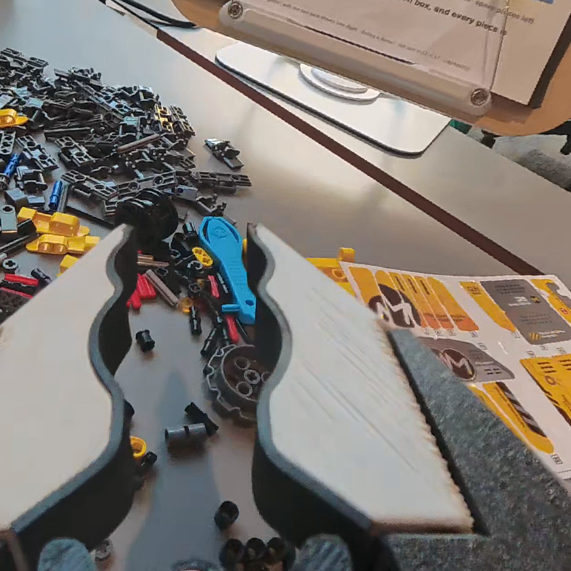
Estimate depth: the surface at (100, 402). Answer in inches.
3.0 inches
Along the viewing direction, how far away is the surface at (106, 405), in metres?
0.075 metres
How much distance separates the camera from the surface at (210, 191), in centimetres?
33.4 centimetres
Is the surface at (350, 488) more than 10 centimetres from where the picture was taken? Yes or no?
No
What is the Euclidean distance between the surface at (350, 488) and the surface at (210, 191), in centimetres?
28.6 centimetres
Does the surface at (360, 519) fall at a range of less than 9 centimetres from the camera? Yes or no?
Yes
